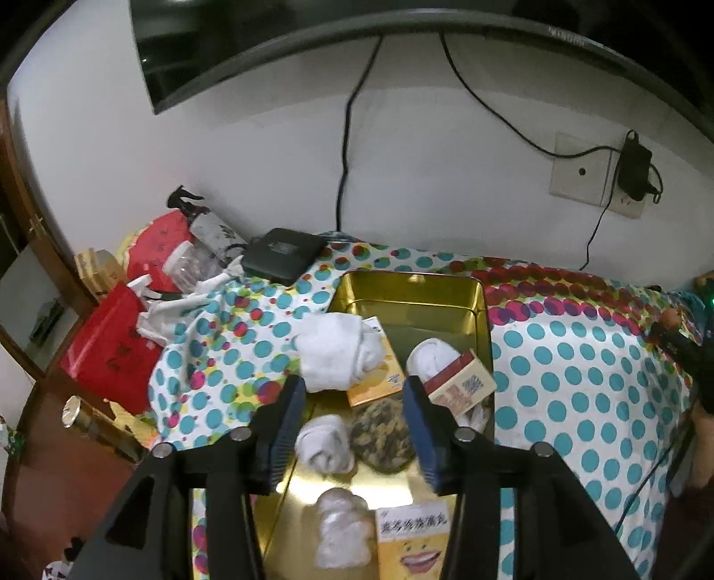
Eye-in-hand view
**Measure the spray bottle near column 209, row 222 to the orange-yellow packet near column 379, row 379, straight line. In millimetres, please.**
402 mm.

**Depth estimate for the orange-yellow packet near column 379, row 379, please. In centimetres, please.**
22.9 cm.

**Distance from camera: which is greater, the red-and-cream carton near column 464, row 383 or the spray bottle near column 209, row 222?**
The spray bottle.

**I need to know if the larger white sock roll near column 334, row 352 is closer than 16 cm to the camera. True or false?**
False.

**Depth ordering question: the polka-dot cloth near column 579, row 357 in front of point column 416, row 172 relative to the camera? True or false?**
True.

